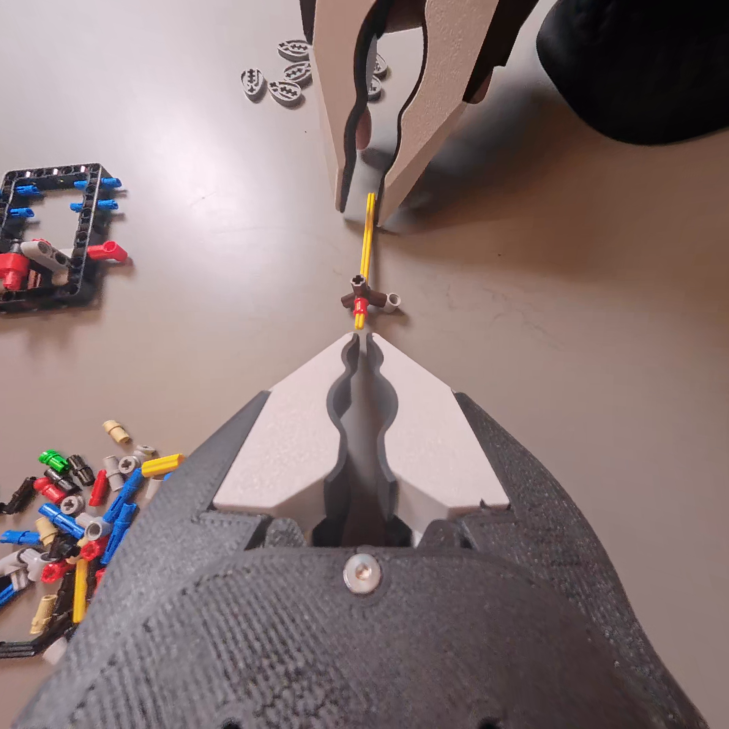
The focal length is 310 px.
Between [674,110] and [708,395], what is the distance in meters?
0.163

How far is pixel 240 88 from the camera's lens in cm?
20.3

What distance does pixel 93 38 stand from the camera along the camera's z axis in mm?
216

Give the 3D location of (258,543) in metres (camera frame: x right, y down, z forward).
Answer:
(-0.020, 0.035, 0.059)

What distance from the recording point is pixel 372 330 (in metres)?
0.161

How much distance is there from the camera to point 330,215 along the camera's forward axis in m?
0.179

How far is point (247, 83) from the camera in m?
0.199

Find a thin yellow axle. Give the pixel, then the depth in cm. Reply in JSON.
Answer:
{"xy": [366, 244], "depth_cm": 16.5}

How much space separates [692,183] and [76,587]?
37.6 cm

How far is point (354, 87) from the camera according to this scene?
0.129 m

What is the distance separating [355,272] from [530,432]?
0.121 metres

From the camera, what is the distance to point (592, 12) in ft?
0.623

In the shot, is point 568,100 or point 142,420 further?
point 568,100

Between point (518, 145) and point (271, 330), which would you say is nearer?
point (271, 330)

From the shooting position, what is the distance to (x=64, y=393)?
0.154 m

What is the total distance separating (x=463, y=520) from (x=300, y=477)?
3.6 cm

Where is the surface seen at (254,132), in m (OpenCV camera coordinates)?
(-0.070, -0.147, 0.194)

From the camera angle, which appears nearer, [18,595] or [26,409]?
[18,595]

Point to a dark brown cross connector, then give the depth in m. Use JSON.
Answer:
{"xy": [360, 295], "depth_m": 0.150}
